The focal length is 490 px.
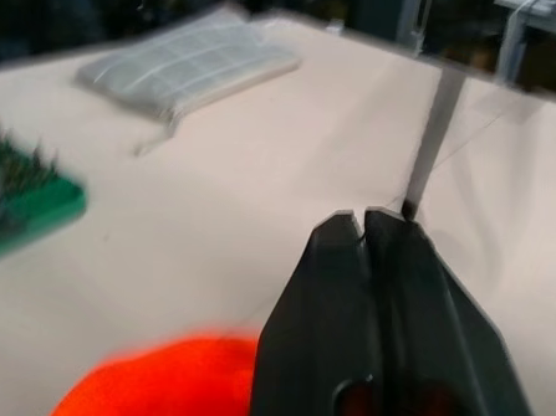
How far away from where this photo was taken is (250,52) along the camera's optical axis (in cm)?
52.0

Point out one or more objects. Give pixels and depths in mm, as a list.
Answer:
- grey checked cloth [182,62]: 477 mm

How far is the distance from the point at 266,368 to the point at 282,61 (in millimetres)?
498

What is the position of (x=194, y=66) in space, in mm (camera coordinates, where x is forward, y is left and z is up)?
(475, 80, 137)

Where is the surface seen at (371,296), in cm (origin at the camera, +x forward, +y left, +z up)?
(6.9, -1.3, -1.2)

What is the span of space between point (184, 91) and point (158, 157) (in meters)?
0.096

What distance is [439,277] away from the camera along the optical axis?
70 mm

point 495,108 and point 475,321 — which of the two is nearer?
point 475,321

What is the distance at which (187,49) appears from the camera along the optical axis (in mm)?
499

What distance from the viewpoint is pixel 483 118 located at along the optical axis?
1.524 feet

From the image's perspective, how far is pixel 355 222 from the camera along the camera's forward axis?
3.69 inches

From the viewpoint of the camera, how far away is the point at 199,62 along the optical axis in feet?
1.584

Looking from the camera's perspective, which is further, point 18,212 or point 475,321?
point 18,212

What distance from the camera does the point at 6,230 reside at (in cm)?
26.9

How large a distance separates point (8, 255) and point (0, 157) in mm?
83

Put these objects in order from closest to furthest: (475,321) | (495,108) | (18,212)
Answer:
1. (475,321)
2. (18,212)
3. (495,108)

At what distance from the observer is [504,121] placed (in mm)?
463

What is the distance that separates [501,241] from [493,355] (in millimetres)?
263
